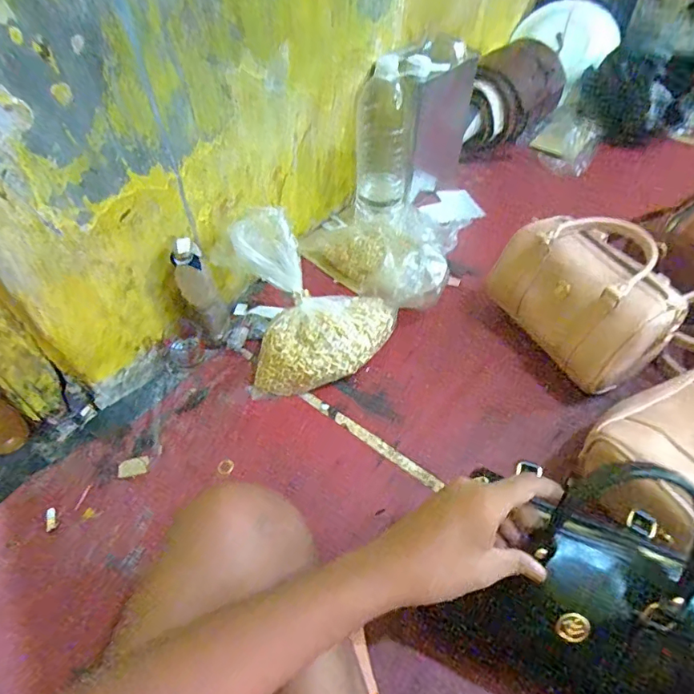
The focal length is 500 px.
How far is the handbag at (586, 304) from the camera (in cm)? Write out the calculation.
Edge pixels: (526, 224), (656, 356)
Real span ≈ 24.1 cm
Apparent span = √((656 - 526)² + (356 - 224)²) = 185 px
Distance = focal length × real span / apparent span = 500 × 24.1 / 185 = 65.1 cm
